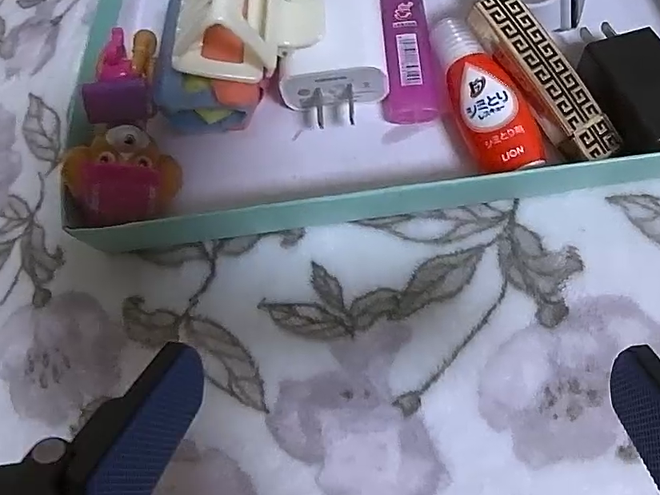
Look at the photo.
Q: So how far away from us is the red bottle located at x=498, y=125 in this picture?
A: 17.6 centimeters
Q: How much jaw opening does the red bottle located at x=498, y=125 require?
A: 2.7 centimeters
